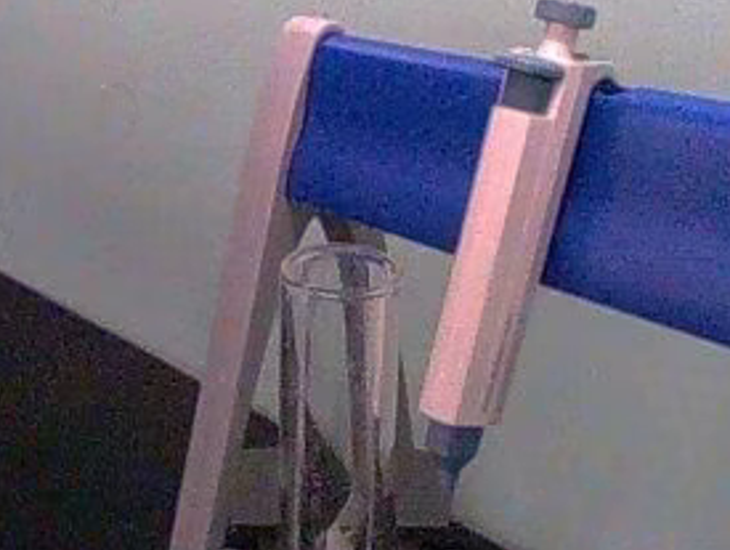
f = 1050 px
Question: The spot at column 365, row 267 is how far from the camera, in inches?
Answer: approximately 5.5 in

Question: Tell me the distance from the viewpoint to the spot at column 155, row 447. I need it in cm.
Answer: approximately 61.9 cm

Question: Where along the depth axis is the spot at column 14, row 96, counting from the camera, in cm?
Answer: approximately 77.3 cm

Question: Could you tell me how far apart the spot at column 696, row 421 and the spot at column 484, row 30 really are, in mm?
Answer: approximately 195 mm

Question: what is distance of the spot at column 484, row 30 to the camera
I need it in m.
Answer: approximately 0.484 m

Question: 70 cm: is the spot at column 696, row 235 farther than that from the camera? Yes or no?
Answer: no

